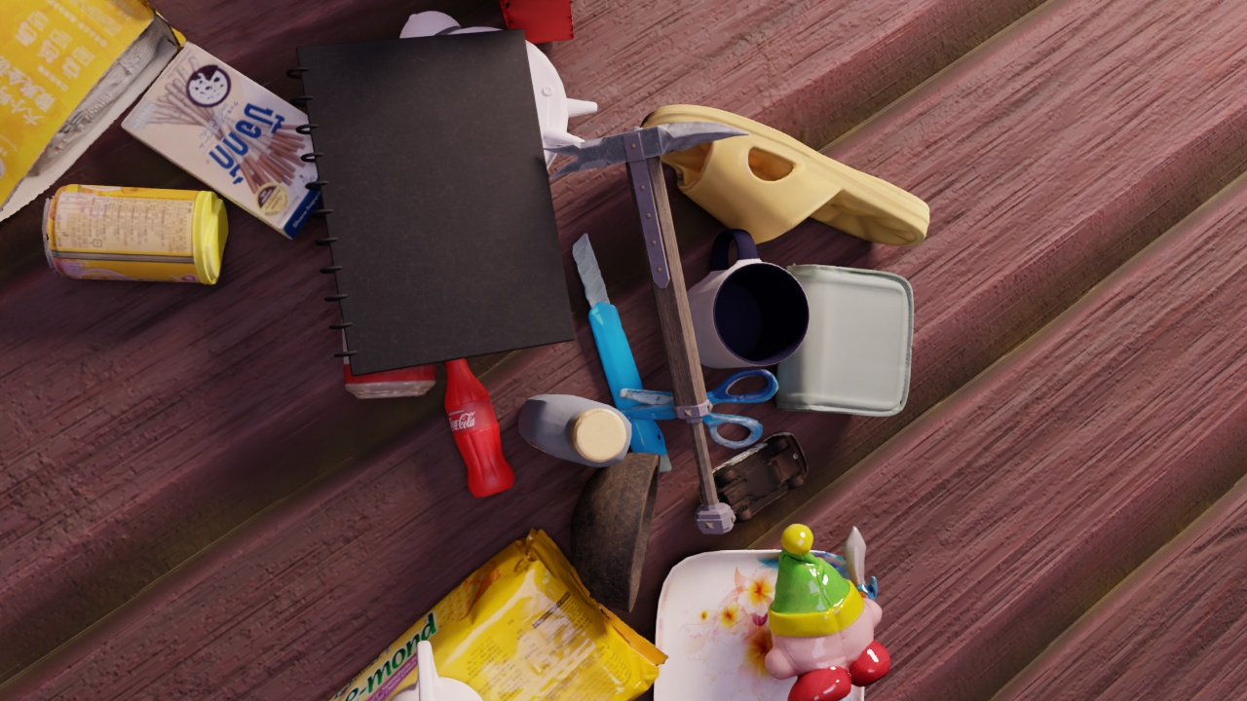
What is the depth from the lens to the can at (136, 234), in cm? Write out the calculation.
Edge pixels: (41, 227), (227, 235)
Real size across the line of sight ≈ 13.3 cm
Apparent size = √((227 - 41)² + (235 - 227)²) = 186 px
Focal length ≈ 890 px
Depth = focal length × real size / apparent size = 890 × 13.3 / 186 = 63.6 cm
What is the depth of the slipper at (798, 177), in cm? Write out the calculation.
Edge pixels: (646, 117), (917, 244)
Real size across the line of sight ≈ 24.6 cm
Apparent size = √((917 - 646)² + (244 - 117)²) = 299 px
Depth = focal length × real size / apparent size = 890 × 24.6 / 299 = 73.2 cm
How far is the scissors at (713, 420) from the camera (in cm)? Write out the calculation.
Edge pixels: (620, 409), (778, 385)
Real size across the line of sight ≈ 13.0 cm
Apparent size = √((778 - 620)² + (409 - 385)²) = 160 px
Depth = focal length × real size / apparent size = 890 × 13.0 / 160 = 72.3 cm
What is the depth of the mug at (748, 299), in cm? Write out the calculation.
Edge pixels: (740, 229), (740, 368)
Real size across the line of sight ≈ 11.2 cm
Apparent size = 368 - 229 = 139 px
Depth = focal length × real size / apparent size = 890 × 11.2 / 139 = 71.7 cm
